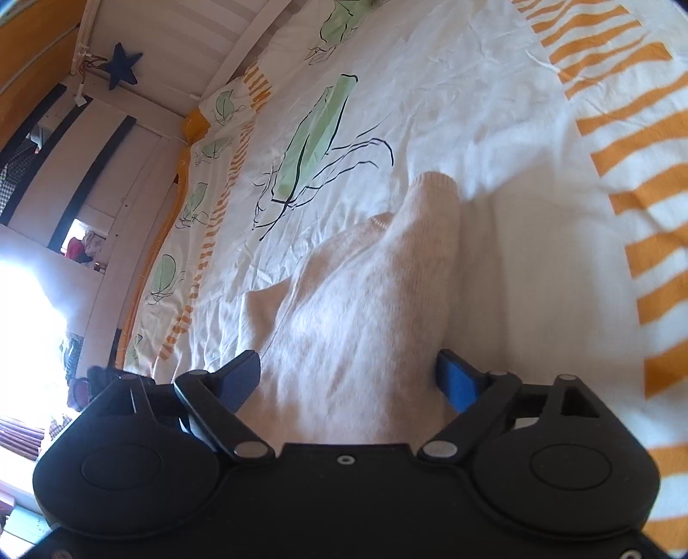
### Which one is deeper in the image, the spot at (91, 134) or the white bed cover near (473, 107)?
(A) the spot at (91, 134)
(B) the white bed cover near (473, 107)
(A)

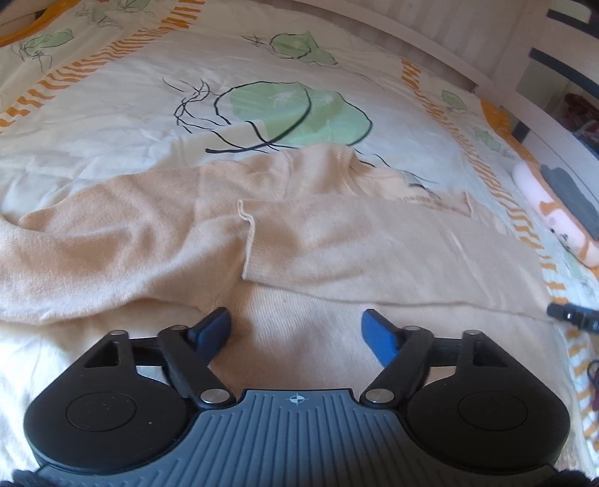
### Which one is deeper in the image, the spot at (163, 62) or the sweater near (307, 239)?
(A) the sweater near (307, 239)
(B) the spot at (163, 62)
(B)

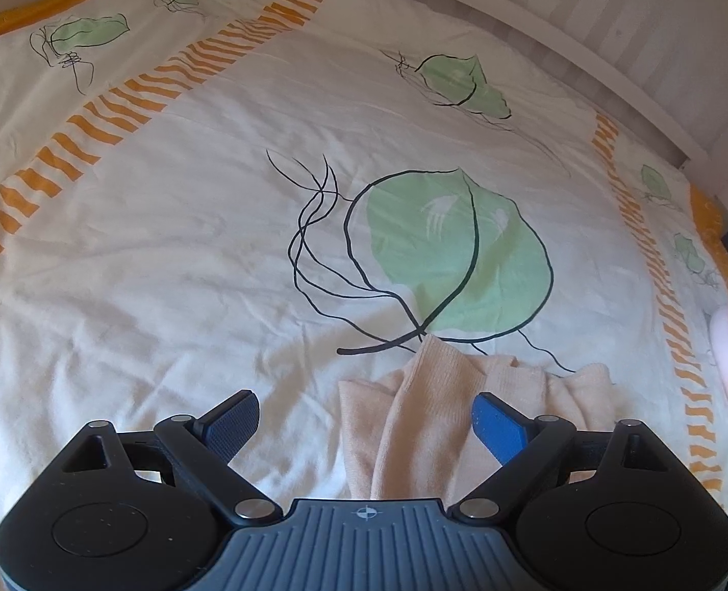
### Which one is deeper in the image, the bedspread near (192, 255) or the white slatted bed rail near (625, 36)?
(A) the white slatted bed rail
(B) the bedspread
(A)

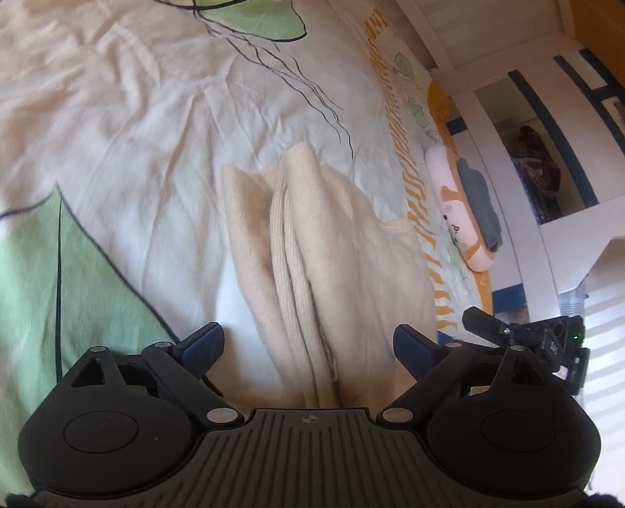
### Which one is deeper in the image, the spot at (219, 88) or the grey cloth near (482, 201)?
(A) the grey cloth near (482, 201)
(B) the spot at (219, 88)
(A)

